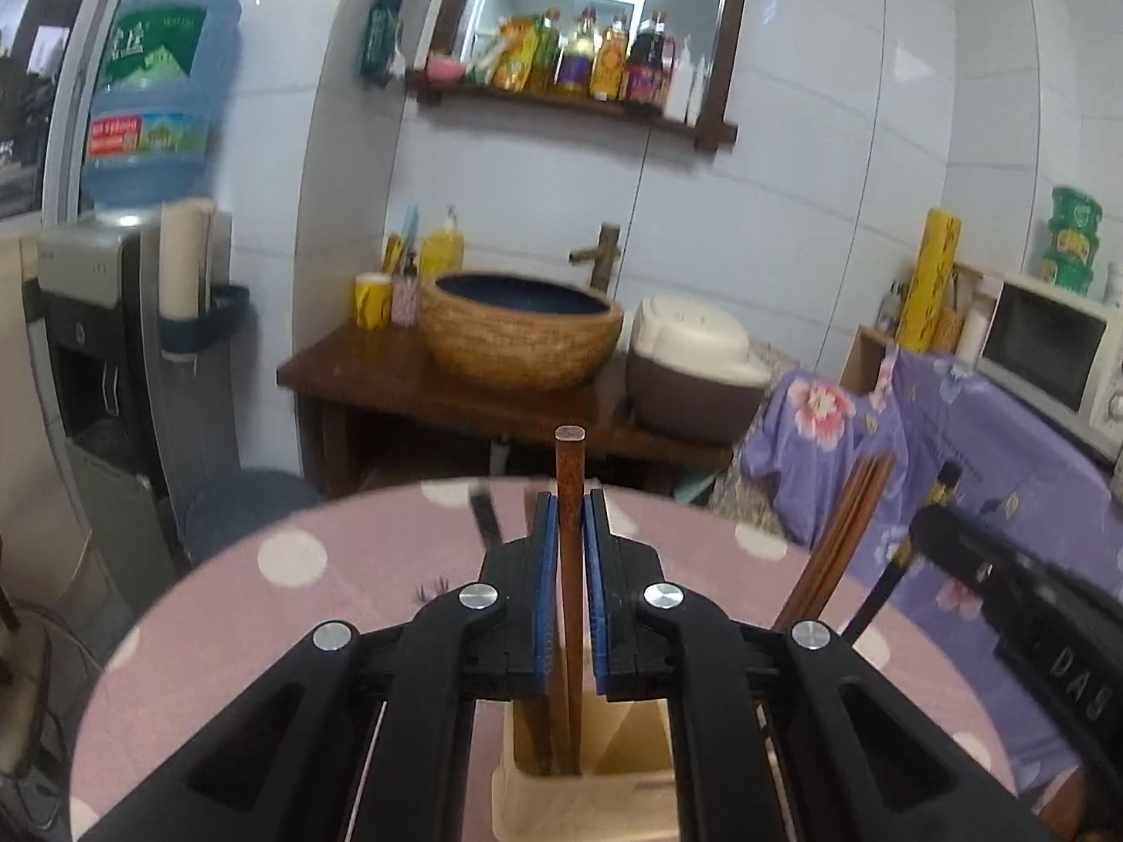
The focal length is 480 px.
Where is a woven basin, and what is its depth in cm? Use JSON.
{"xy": [507, 331], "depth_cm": 71.5}
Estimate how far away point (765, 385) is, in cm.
71.0
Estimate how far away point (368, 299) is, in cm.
94.4
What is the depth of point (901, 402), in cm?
90.5
